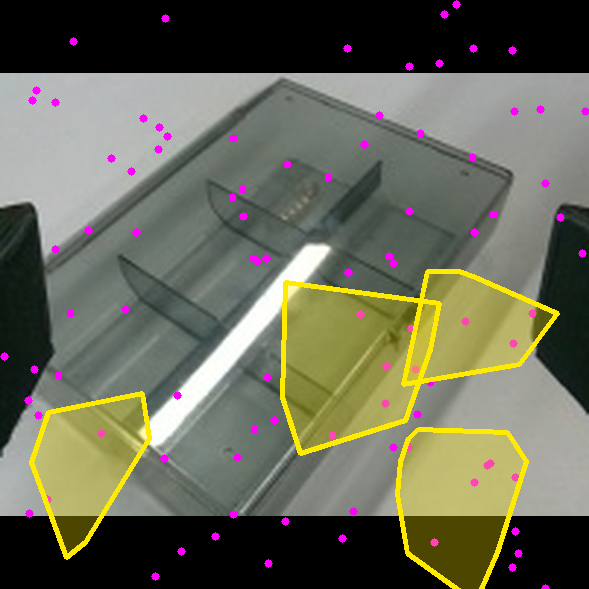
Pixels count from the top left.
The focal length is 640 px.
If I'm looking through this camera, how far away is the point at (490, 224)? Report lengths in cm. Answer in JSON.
{"result_cm": 27.5}
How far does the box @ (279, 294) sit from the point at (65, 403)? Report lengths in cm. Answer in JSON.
{"result_cm": 10.6}
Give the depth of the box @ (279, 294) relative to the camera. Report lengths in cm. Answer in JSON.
{"result_cm": 29.0}
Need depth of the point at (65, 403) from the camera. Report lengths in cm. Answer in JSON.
{"result_cm": 22.9}
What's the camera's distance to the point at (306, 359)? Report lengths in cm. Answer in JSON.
{"result_cm": 27.0}
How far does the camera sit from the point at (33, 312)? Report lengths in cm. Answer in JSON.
{"result_cm": 9.3}
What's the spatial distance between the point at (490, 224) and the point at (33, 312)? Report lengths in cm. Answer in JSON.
{"result_cm": 22.1}
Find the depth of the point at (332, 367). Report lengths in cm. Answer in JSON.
{"result_cm": 26.7}
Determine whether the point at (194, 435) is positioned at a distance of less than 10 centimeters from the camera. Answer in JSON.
{"result": false}
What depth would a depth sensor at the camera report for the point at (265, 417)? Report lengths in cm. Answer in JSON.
{"result_cm": 25.3}
